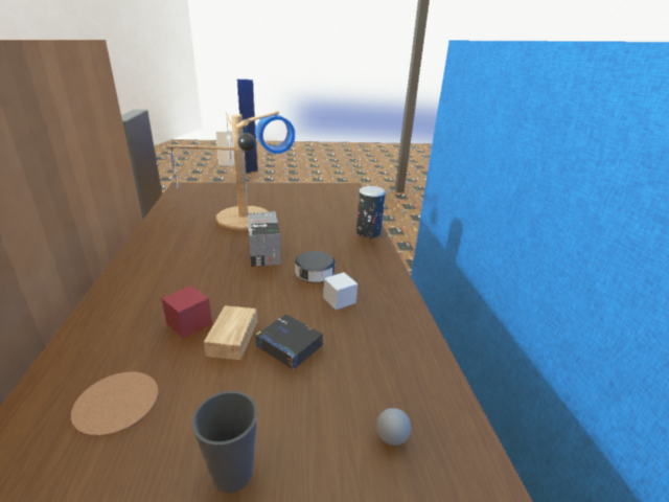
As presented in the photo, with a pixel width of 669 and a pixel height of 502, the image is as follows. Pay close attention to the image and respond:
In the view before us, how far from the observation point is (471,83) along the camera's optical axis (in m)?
1.08

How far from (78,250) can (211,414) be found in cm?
73.5

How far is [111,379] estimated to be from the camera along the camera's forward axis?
0.56 metres

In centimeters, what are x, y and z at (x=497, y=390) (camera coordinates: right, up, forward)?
(40.8, -35.0, 97.8)

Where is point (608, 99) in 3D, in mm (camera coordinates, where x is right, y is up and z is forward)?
(441, 243, 627)

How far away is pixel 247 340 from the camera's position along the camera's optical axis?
636 mm

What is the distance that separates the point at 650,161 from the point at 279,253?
661 millimetres

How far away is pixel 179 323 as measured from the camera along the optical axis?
63.5cm

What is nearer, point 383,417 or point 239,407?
point 239,407

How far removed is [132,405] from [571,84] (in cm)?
88.6

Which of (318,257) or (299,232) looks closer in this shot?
(318,257)

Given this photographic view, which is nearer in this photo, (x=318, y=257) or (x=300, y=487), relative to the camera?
(x=300, y=487)

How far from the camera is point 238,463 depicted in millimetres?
406

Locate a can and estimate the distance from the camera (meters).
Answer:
[315, 266], 0.805 meters

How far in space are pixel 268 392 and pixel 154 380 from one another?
166mm

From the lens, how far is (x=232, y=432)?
45.4 centimetres

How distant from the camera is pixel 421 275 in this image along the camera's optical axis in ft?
4.94

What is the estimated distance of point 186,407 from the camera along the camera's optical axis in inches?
20.79

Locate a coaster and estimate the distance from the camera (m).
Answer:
(114, 404), 0.523 m

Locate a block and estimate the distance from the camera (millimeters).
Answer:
(187,311), 633 millimeters
